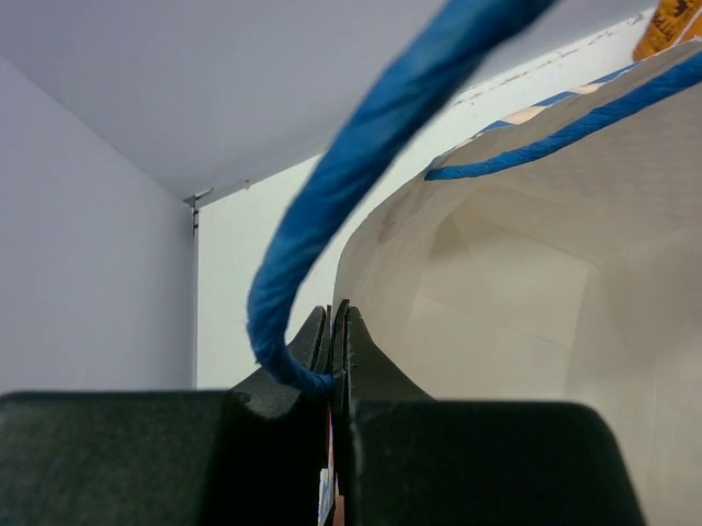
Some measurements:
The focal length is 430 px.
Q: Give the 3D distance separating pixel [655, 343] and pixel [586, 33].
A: roughly 42.4cm
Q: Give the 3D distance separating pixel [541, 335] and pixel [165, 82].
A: roughly 52.4cm
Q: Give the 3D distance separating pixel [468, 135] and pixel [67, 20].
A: roughly 47.0cm
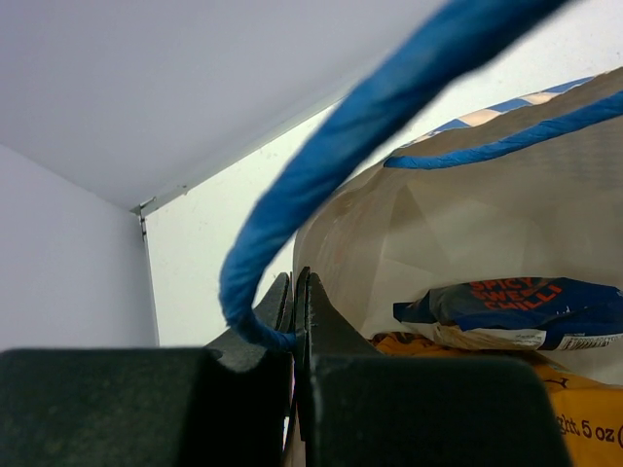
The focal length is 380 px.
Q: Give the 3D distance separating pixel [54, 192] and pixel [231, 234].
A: roughly 27.3cm
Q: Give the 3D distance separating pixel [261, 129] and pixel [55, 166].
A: roughly 31.8cm
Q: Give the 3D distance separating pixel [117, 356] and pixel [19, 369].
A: roughly 0.8cm
